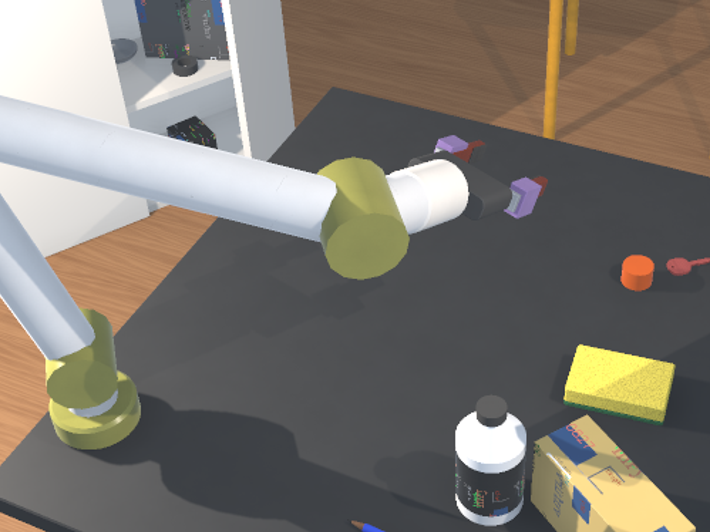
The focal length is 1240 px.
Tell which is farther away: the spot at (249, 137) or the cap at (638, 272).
The spot at (249, 137)
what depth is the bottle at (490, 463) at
About 1.20 m
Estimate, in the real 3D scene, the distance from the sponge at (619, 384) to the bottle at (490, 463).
About 0.23 m
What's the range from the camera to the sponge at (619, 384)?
About 1.36 m
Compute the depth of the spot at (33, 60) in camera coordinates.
About 2.40 m
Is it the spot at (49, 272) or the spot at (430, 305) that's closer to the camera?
The spot at (49, 272)
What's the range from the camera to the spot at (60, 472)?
About 1.35 m
